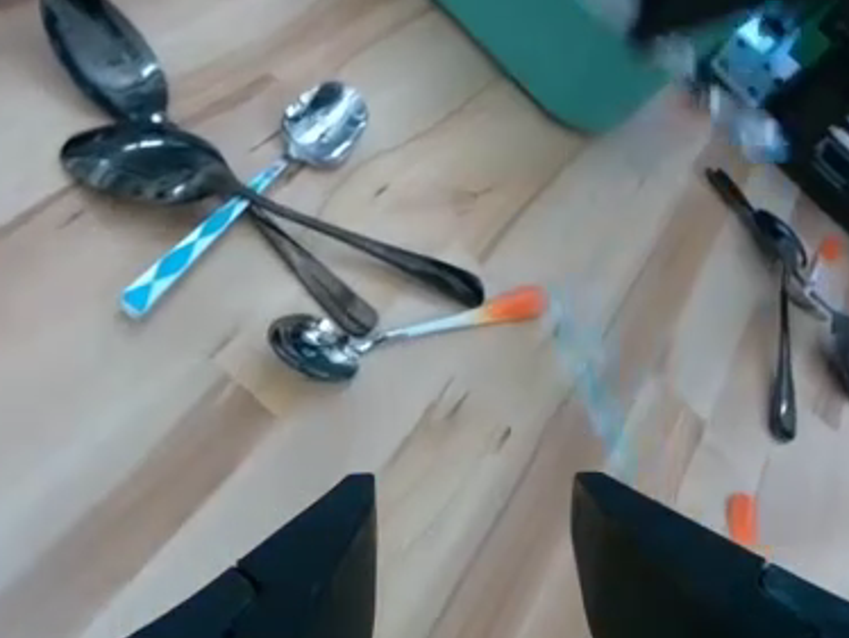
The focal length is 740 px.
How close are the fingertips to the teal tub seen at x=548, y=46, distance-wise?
Around 40.7 centimetres

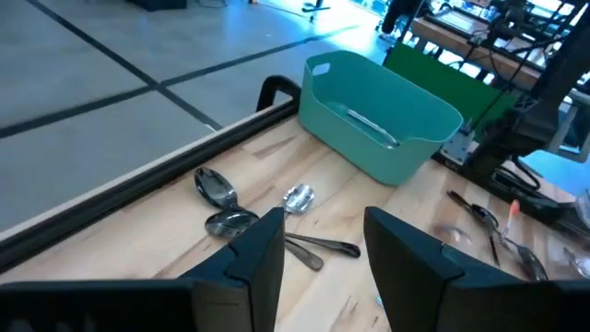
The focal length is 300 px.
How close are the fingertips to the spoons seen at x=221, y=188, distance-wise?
Around 29.9 centimetres

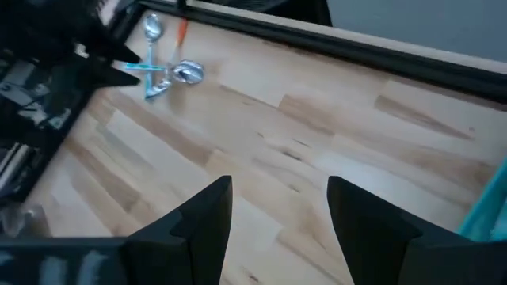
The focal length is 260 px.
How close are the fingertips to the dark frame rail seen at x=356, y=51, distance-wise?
Around 28.6 centimetres

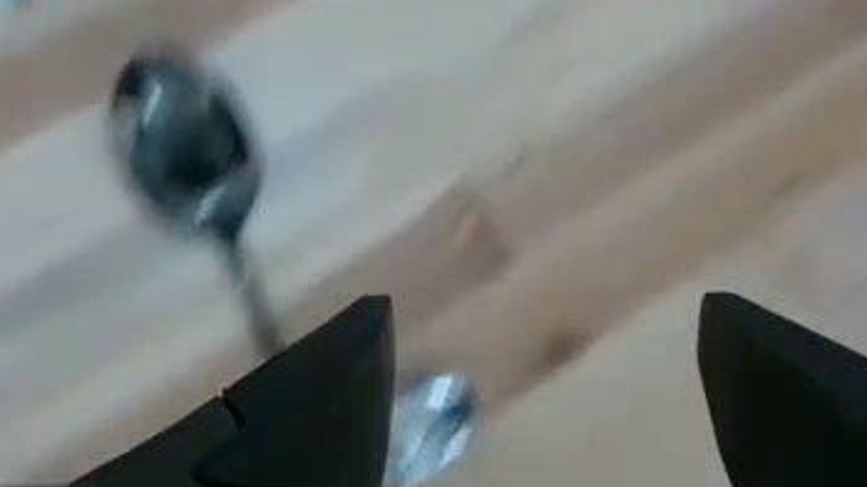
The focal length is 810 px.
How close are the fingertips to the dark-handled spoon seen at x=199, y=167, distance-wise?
Around 19.8 centimetres

